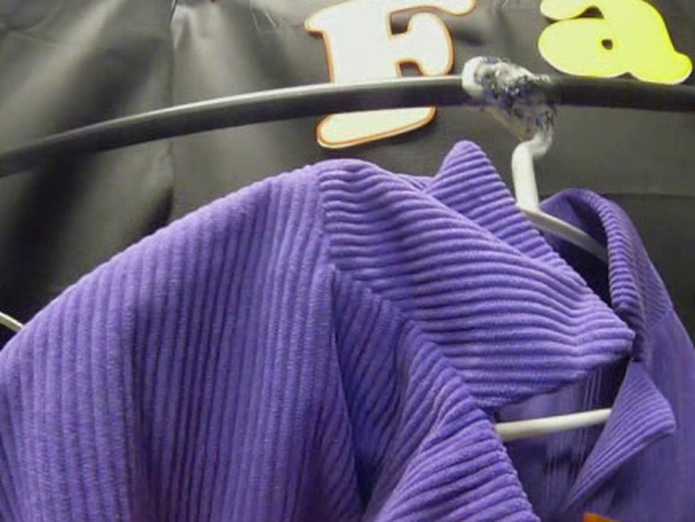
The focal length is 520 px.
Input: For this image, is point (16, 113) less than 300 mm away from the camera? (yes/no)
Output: No.
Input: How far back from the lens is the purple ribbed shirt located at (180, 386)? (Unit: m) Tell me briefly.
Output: The purple ribbed shirt located at (180, 386) lies at roughly 0.107 m from the camera.
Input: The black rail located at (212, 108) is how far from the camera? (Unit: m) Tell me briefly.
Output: From the viewpoint of this photo, the black rail located at (212, 108) is 0.243 m away.
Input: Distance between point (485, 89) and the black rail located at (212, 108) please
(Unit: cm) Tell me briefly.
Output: The real-world distance between point (485, 89) and the black rail located at (212, 108) is approximately 13.2 cm.
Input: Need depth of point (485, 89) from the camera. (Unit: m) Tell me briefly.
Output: The estimated depth of point (485, 89) from the camera is 0.224 m.
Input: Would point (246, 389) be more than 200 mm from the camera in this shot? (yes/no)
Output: No.
